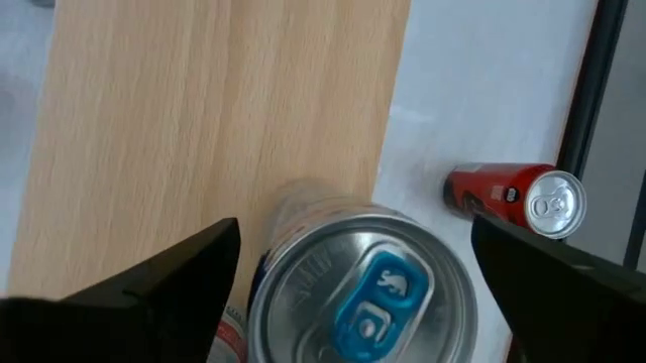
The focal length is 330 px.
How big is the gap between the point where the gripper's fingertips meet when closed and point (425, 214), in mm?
281

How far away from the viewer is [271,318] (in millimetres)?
70

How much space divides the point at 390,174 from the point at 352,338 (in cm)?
30.0

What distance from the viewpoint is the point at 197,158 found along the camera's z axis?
19.1 centimetres

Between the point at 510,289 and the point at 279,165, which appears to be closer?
the point at 510,289

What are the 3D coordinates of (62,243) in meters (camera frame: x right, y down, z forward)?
(-0.146, 0.035, 0.182)

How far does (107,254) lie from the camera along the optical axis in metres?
0.186

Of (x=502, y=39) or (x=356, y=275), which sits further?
(x=502, y=39)

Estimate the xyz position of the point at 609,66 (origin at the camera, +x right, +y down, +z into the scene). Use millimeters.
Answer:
(336, -135, 381)

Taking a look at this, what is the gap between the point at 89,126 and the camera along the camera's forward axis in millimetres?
181

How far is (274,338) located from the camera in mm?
70

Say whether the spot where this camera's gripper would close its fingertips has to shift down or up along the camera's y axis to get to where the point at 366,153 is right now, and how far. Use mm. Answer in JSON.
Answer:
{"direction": "up", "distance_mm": 36}

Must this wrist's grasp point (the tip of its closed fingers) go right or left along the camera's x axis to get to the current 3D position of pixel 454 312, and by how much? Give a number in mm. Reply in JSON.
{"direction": "right", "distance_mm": 20}

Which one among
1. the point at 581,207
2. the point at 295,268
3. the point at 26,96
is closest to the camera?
the point at 295,268

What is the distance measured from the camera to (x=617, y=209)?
0.400 m

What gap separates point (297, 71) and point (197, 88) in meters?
0.059

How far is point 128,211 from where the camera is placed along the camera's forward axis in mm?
187

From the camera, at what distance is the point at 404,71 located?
1.170ft

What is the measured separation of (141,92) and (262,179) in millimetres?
84

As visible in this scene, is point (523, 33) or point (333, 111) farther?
point (523, 33)

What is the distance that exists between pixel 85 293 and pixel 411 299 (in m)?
0.065

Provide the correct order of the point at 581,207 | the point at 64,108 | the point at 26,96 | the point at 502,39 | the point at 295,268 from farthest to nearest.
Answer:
the point at 502,39 → the point at 26,96 → the point at 581,207 → the point at 64,108 → the point at 295,268

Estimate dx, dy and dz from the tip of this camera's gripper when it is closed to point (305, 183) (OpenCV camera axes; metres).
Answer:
(-0.021, -0.017, 0.091)

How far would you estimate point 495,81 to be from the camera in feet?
1.225

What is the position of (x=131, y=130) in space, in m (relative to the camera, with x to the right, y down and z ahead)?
(-0.108, -0.029, 0.185)

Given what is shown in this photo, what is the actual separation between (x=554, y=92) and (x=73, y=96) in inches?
18.30

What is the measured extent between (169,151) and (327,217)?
14.9 centimetres
